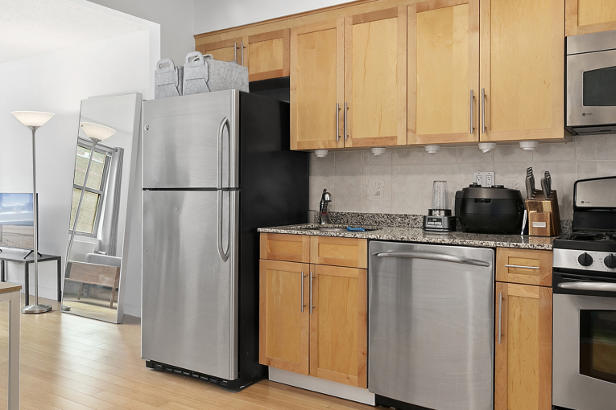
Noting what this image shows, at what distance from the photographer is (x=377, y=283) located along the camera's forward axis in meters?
3.02

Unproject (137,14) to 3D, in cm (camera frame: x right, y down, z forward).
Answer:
(-122, -136, 381)

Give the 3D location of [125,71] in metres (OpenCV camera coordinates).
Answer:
(-1.78, -1.30, 5.20)

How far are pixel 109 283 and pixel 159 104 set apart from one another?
2.23m

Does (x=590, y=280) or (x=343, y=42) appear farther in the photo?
(x=343, y=42)

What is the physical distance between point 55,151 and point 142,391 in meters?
3.45

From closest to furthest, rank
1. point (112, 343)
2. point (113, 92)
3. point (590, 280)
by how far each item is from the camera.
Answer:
point (590, 280) < point (112, 343) < point (113, 92)

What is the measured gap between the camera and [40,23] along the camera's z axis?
188 inches

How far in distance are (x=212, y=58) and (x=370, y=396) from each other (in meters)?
2.40

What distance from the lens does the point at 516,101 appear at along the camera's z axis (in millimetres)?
2916

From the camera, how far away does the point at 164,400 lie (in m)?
3.13

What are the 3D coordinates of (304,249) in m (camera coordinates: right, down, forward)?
(-0.03, 0.26, 3.29)

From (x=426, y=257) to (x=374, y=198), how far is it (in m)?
0.94

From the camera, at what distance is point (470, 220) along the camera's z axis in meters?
3.16

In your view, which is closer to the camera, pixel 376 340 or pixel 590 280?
pixel 590 280

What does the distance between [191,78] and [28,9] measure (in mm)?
1928

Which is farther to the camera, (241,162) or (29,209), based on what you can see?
(29,209)

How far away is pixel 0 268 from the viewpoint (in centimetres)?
611

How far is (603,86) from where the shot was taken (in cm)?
270

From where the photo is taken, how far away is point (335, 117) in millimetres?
3477

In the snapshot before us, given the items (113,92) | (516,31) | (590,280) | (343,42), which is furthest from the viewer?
(113,92)

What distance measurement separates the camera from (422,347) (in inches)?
113

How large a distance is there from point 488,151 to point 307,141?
1121 mm
